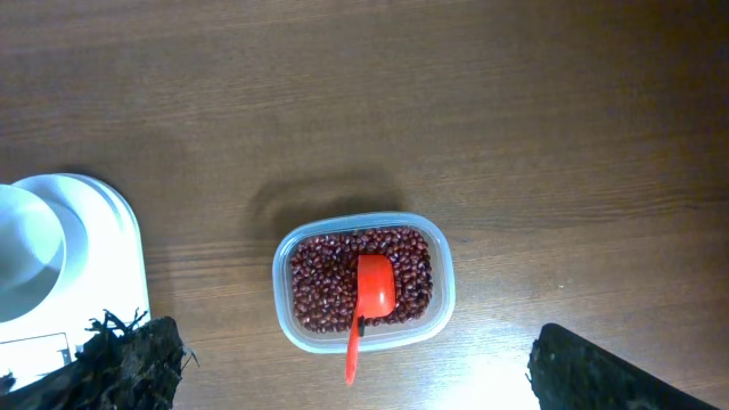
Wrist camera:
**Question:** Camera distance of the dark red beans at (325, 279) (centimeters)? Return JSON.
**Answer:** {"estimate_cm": 35.4}

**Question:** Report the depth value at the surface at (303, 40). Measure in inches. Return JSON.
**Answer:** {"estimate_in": 16.7}

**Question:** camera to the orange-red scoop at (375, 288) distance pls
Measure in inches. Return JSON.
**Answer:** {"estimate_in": 13.0}

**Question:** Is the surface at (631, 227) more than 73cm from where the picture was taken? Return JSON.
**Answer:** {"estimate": false}

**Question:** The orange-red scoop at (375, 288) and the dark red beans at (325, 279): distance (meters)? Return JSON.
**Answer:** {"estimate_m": 0.053}

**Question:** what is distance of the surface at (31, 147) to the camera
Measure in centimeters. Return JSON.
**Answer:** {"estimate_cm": 40.8}

